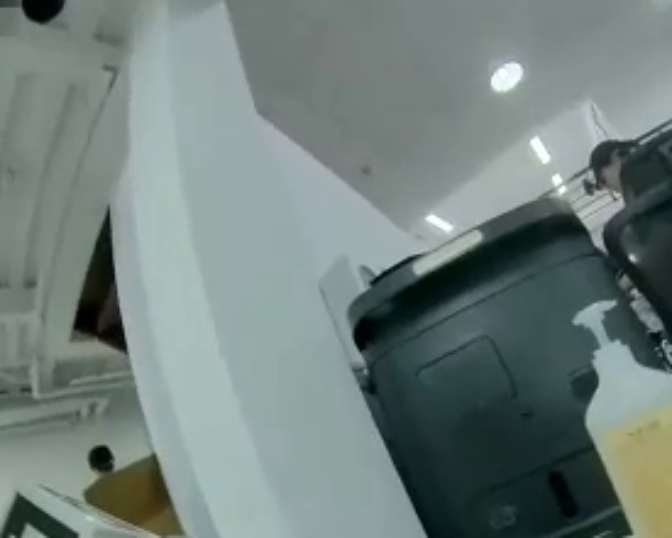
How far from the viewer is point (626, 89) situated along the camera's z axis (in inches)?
183.00

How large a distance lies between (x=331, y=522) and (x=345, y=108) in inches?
204.23

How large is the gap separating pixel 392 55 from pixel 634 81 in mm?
3684

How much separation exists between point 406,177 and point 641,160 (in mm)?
5143

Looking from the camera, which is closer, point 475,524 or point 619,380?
point 619,380

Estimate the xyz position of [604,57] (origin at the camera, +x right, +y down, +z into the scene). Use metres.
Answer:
(3.546, -3.423, 4.468)

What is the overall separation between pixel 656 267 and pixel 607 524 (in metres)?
0.673

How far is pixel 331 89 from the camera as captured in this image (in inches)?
189.48

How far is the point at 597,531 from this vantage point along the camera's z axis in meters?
0.388

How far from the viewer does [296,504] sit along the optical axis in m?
0.431

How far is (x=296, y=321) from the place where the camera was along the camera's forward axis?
25.95 inches

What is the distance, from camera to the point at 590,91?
485.6 cm

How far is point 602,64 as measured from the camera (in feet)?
14.896

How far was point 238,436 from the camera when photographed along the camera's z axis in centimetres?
48.2

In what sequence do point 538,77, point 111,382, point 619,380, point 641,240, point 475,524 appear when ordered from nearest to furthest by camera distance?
point 619,380
point 475,524
point 641,240
point 111,382
point 538,77

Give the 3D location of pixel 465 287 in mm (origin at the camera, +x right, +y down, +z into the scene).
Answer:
(225, 26, 634)

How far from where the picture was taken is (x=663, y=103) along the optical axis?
166.88 inches

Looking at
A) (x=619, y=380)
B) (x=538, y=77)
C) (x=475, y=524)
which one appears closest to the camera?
(x=619, y=380)

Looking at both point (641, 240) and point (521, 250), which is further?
point (641, 240)

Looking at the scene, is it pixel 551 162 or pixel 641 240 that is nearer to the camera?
pixel 641 240

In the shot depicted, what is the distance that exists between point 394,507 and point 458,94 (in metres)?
5.551

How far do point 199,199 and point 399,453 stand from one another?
596mm

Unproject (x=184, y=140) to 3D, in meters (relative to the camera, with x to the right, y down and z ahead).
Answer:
(-0.292, -0.250, 0.749)
